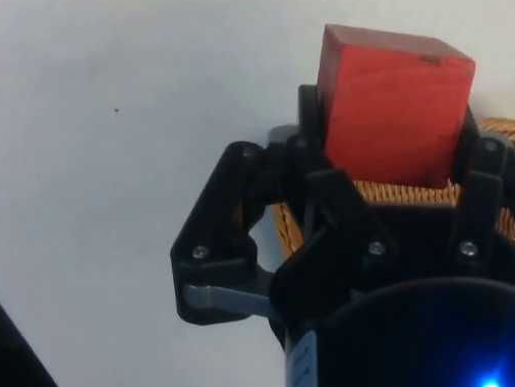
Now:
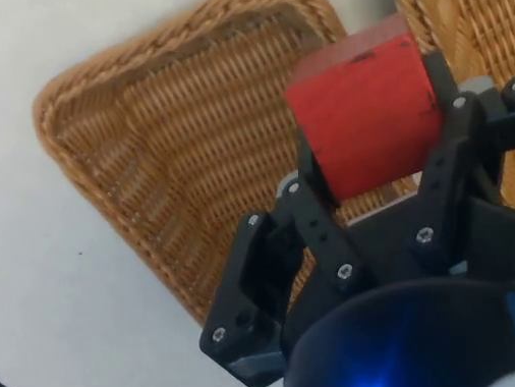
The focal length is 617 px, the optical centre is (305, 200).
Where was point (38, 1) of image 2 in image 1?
[282, 79]
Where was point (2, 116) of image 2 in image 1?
[200, 159]
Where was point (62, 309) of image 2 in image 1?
[159, 328]
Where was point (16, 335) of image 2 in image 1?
[101, 346]
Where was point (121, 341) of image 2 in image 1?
[197, 364]
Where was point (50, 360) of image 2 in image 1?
[121, 372]
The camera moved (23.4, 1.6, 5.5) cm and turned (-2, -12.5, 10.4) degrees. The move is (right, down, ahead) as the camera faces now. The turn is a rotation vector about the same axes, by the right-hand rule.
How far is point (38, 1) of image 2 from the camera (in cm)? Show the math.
Match in image 1: (282, 79)
Lens distortion: small
Corrected for the turn = (282, 79) rotated by (2, 12.5, -10.4) degrees = (393, 49)
Disparity in x = 393 − 38 = 355 px
Pixels from centre = 393 − 305 = 88 px
Depth = (focal length × move right − pixels from centre × move ahead) ÷ disparity = (617 × 23.4 − 88 × 5.5) ÷ 355 = (14437.8 − 484) ÷ 355 = 13953.8 ÷ 355 = 39.3 cm
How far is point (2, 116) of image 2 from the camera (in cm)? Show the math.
Match in image 1: (200, 159)
Lens distortion: small
Corrected for the turn = (200, 159) rotated by (2, 12.5, -10.4) degrees = (327, 145)
Disparity in x = 327 − 2 = 325 px
Pixels from centre = 327 − 305 = 22 px
Depth = (focal length × move right − pixels from centre × move ahead) ÷ disparity = (617 × 23.4 − 22 × 5.5) ÷ 325 = (14437.8 − 121) ÷ 325 = 14316.8 ÷ 325 = 44.1 cm
